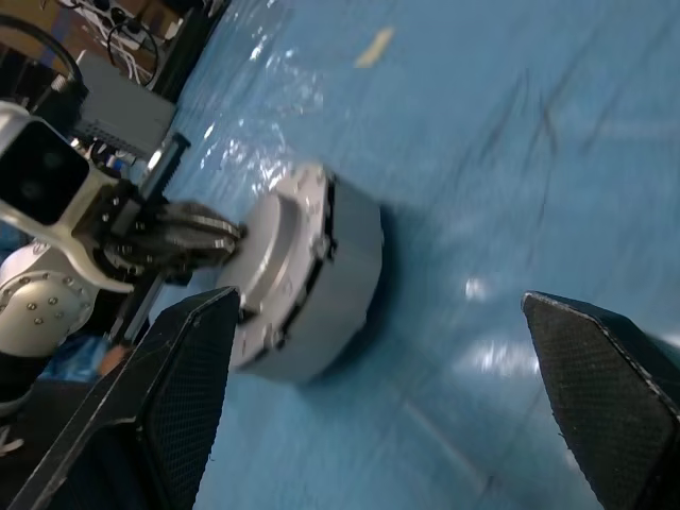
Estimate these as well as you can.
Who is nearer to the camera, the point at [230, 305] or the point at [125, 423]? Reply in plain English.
The point at [125, 423] is the nearer one.
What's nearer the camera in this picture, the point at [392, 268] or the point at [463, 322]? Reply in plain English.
the point at [463, 322]
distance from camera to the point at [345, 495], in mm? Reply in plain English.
Roughly 150 mm from the viewpoint.
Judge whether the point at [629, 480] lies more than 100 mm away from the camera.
no
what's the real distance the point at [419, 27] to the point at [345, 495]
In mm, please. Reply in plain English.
Looks like 224 mm.
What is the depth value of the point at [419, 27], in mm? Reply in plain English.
Roughly 220 mm from the viewpoint.
